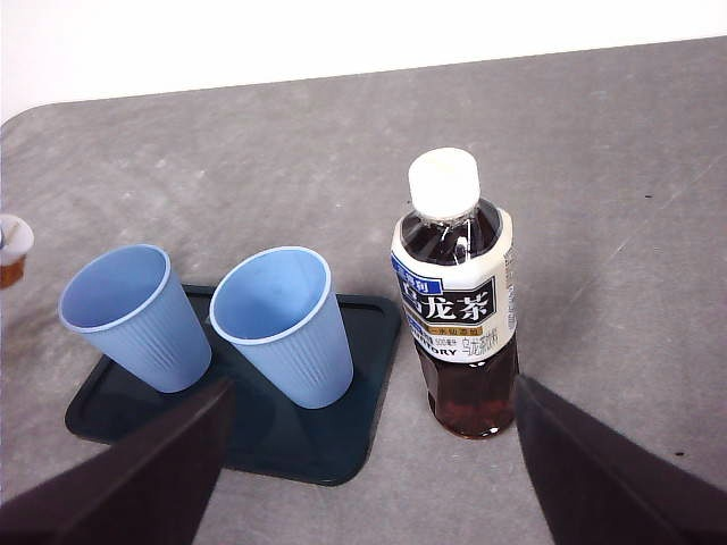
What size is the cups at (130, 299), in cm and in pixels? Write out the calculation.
Actual span: about 12.1 cm
Opposite edges: (84, 266), (211, 359)
Span in pixels = sqrt((211 - 84)^2 + (359 - 266)^2) = 157 px
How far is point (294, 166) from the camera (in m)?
0.615
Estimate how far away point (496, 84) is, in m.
0.642
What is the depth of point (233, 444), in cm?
38.1
